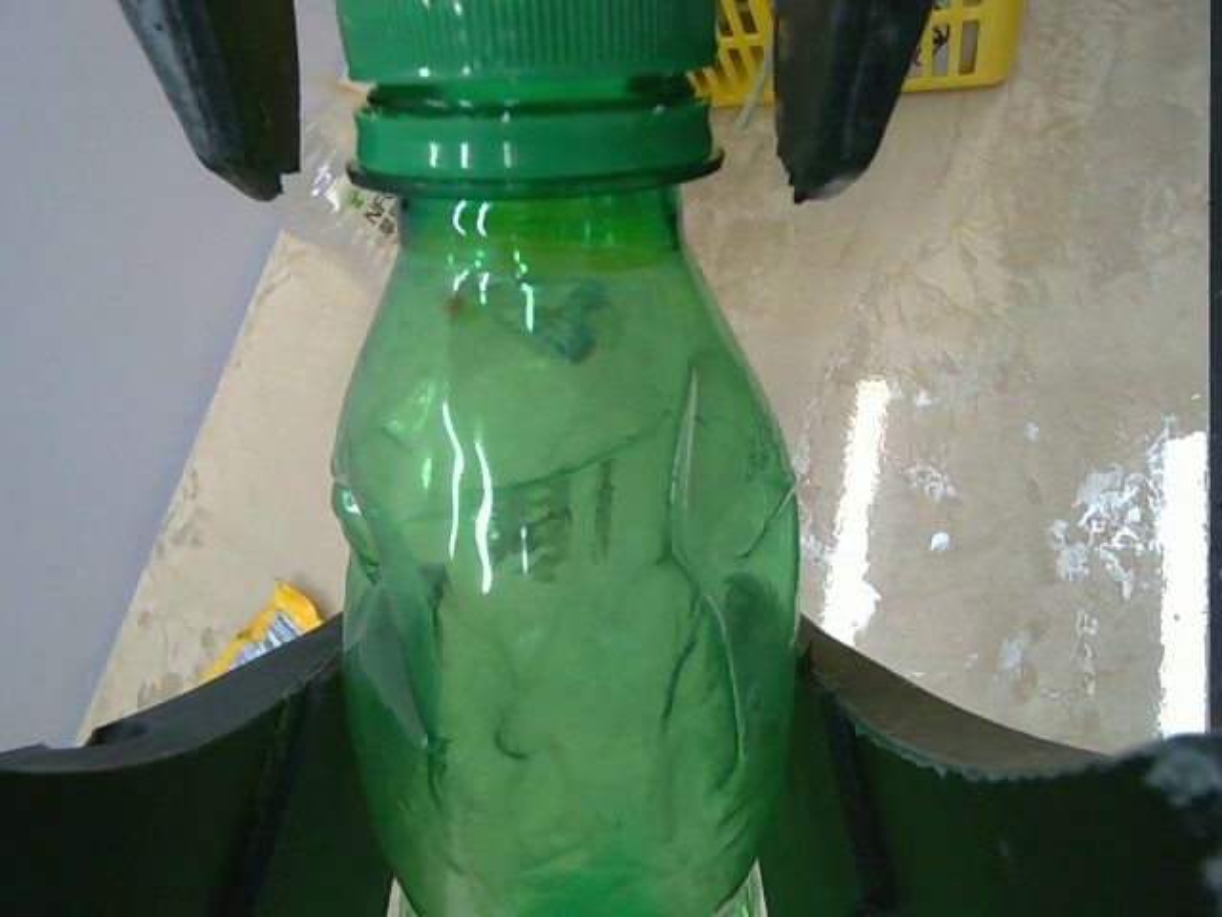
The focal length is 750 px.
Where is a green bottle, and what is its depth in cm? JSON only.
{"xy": [566, 507], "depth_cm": 6.2}
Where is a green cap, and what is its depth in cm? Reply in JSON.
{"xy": [503, 96], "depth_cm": 5.6}
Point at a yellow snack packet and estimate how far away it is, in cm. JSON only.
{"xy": [291, 616], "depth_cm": 50.0}
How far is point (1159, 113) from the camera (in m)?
0.39
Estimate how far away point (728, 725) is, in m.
0.08
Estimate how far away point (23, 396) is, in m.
0.53
